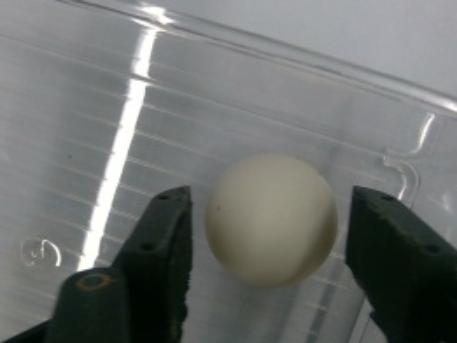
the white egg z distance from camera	9.1 centimeters
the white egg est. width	3.4 centimeters
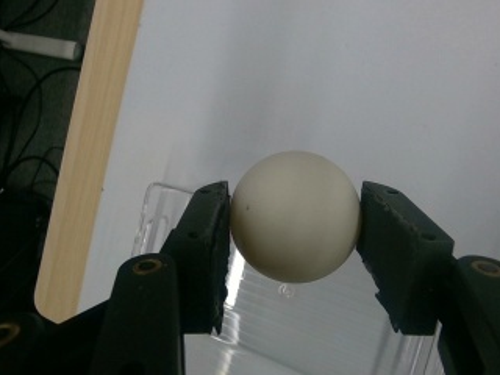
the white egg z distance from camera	9.3 centimeters
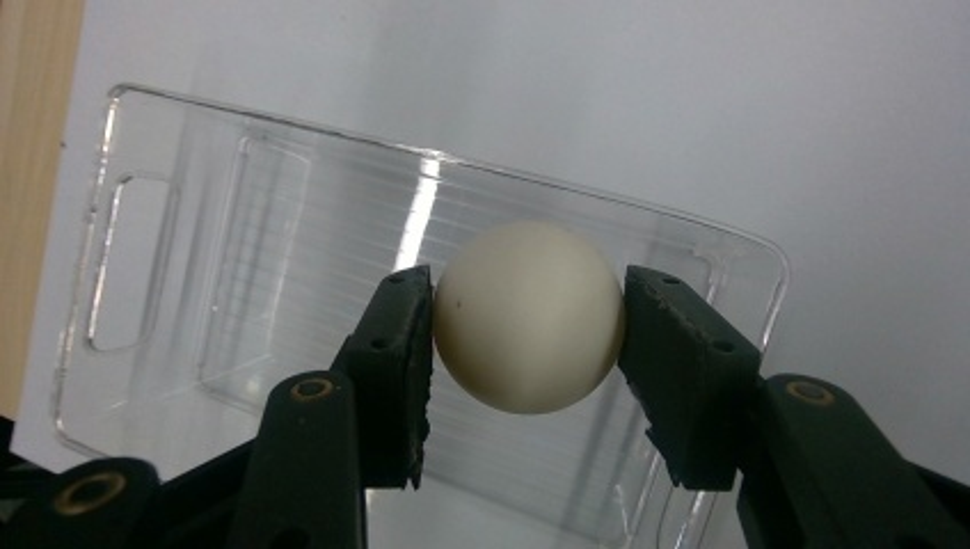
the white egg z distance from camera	9.3 centimeters
